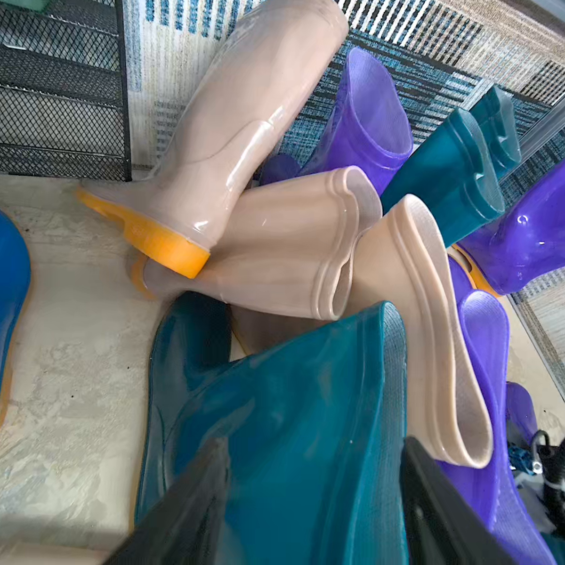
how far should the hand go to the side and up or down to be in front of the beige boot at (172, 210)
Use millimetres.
126 left and 9 up
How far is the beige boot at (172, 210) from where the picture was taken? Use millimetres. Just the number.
279
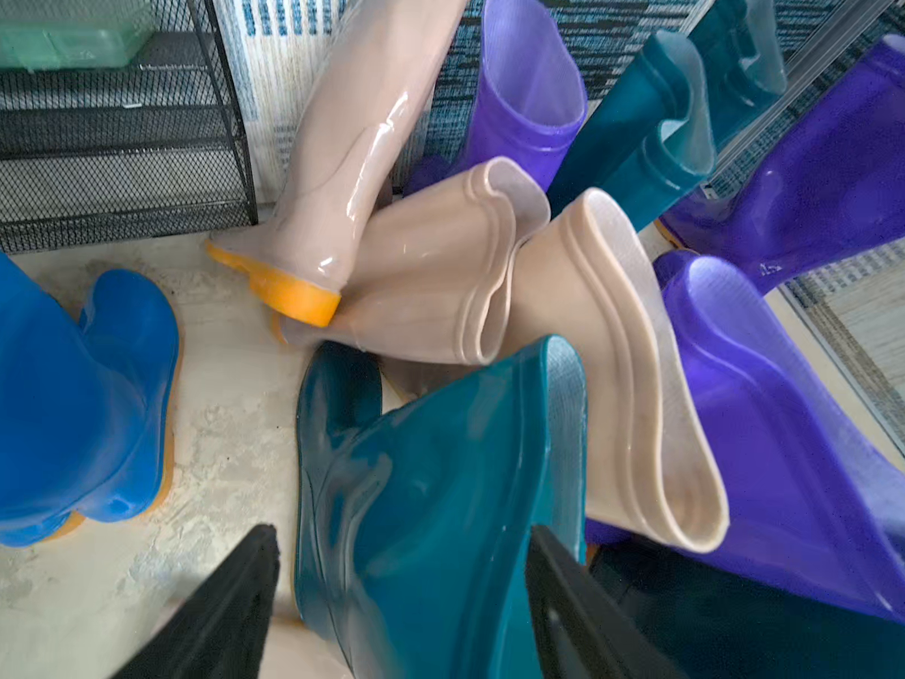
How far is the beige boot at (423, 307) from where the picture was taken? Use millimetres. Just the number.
255
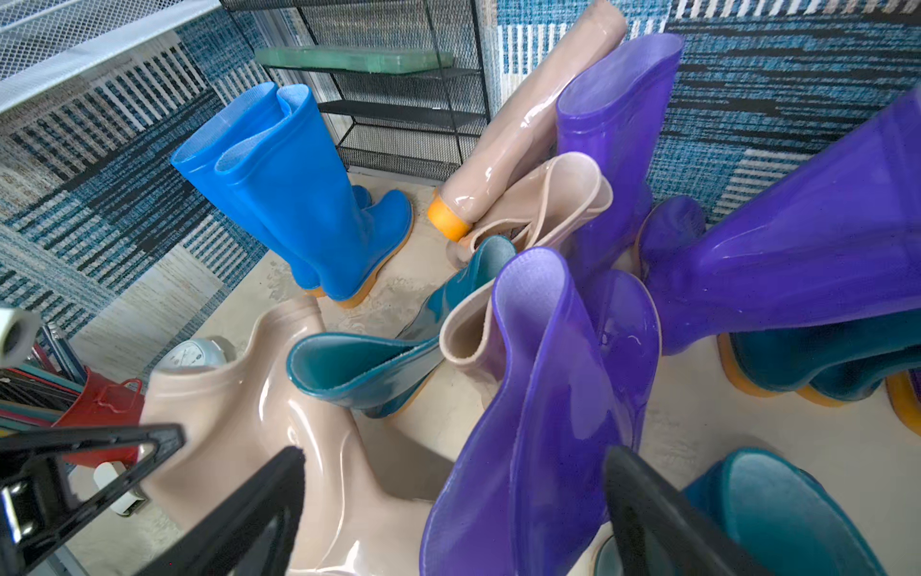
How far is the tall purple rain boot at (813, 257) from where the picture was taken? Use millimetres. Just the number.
232
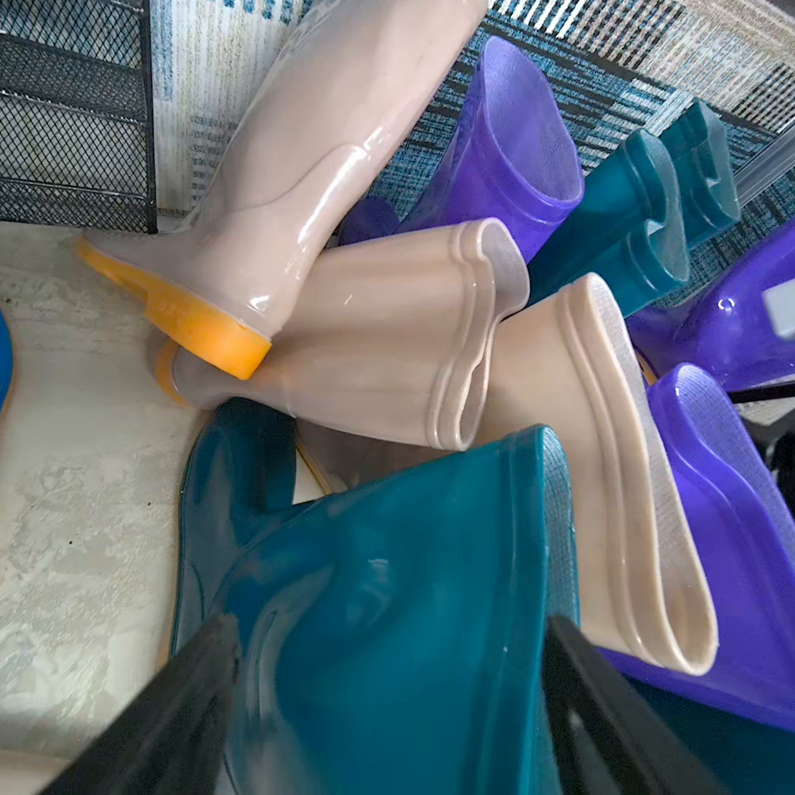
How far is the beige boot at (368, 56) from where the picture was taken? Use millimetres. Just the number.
268
